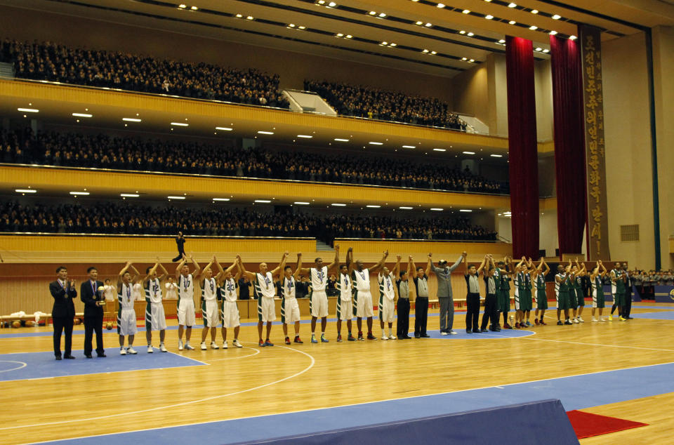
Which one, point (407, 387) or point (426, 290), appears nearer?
point (407, 387)

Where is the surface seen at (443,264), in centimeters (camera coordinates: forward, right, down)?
(1647, 289, 115)

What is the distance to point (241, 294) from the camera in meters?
25.2

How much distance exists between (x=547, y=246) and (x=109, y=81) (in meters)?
31.1

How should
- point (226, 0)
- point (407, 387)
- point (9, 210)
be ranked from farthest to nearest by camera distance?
point (226, 0) > point (9, 210) > point (407, 387)

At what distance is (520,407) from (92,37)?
3564cm

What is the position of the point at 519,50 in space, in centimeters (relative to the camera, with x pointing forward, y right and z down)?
(3759, 1129, -1068)

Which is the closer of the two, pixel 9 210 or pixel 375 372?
pixel 375 372

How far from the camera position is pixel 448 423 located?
3.78 meters

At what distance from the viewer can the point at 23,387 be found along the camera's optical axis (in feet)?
32.0

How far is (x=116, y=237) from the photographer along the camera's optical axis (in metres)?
27.9

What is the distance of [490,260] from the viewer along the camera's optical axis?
17.6 metres

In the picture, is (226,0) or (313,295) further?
(226,0)

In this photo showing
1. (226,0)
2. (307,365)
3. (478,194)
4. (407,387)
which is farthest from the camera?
(478,194)

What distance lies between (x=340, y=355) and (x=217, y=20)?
27.3 meters

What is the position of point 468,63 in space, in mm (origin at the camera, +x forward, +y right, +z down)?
(43875, 9523, -11503)

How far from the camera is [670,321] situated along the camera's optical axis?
20.6m

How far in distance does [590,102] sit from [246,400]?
3451 centimetres

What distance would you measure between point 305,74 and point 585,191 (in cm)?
1929

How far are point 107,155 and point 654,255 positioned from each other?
31.0 metres

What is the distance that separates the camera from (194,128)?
33625 mm

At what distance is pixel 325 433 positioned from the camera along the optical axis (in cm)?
339

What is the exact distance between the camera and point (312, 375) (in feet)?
33.8
